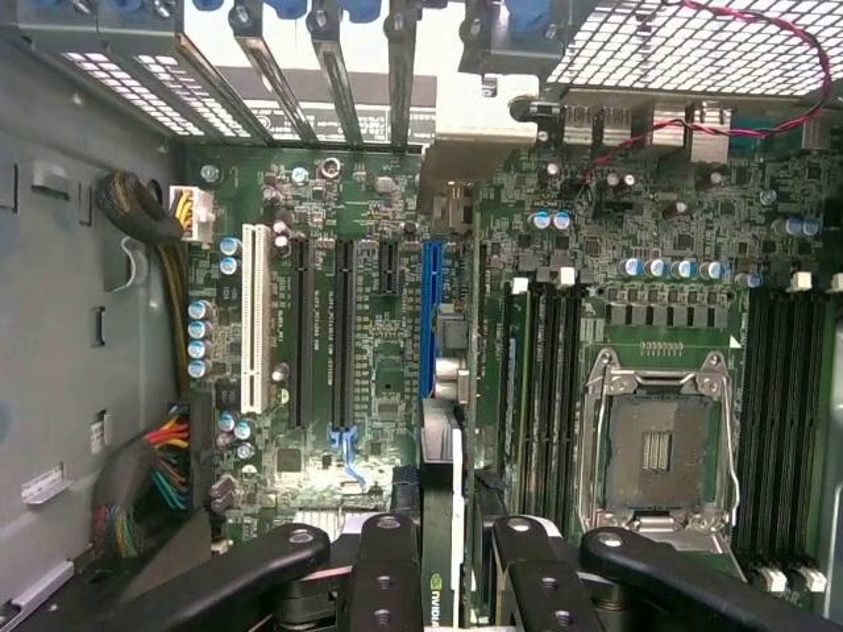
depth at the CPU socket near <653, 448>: 26 cm
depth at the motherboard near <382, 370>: 25 cm
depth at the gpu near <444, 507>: 13 cm
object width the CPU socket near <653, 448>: 8 cm
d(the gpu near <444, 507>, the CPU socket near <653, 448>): 17 cm
